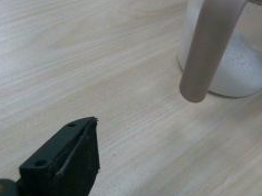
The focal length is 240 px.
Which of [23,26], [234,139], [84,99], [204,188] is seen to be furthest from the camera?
[23,26]

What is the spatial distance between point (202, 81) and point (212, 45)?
0.94 inches

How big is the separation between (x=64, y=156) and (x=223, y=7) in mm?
88

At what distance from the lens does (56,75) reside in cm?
19.0

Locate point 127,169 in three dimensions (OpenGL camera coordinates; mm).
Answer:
(-2, -42, -142)

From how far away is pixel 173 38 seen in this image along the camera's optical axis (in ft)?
0.731

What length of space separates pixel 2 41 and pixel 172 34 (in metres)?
0.141

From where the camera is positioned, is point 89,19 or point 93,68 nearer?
point 93,68

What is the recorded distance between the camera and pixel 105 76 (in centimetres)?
19.1

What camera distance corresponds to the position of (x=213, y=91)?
182 millimetres

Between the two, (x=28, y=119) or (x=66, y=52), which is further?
(x=66, y=52)

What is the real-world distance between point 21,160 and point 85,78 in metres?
0.071

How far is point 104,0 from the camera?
0.848 feet

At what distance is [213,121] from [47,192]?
128 mm

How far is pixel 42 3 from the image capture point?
0.249 meters

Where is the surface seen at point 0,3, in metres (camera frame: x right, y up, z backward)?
(-0.116, 0.085, -0.245)

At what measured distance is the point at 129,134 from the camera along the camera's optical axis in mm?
158

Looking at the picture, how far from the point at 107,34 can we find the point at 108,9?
0.039 metres

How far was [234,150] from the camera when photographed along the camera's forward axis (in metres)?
0.149

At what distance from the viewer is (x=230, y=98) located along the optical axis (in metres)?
0.178

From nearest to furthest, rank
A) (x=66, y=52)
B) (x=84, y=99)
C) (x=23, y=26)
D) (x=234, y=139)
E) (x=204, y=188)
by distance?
(x=204, y=188)
(x=234, y=139)
(x=84, y=99)
(x=66, y=52)
(x=23, y=26)

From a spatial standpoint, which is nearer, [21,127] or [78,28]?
[21,127]

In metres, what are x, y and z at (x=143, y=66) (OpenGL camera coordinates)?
(0.011, 0.025, -0.198)
